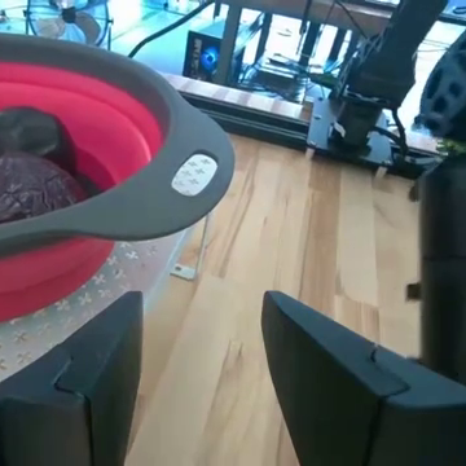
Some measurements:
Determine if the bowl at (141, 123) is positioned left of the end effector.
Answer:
Yep
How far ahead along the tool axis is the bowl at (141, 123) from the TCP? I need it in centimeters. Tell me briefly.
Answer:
The approach depth from the fingertips to the bowl at (141, 123) is about 13.4 cm.
